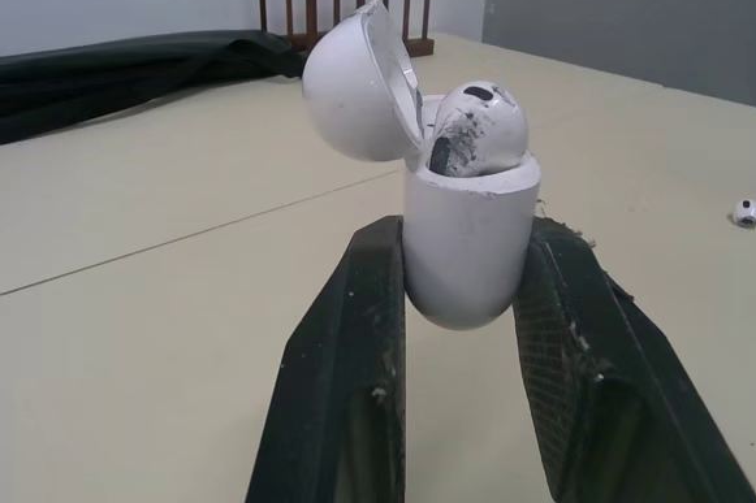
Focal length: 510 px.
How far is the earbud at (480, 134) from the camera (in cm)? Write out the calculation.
Physical size ~ 1.4 cm
Edge pixels: (474, 175), (490, 82)
Size in pixels = sqrt((490 - 474)**2 + (175 - 82)**2) = 94 px
Depth = focal length * physical size / size in pixels = 510 * 1.4 / 94 = 7.6 cm
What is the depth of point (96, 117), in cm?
42.7
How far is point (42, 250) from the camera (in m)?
0.24
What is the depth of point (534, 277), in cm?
7.6
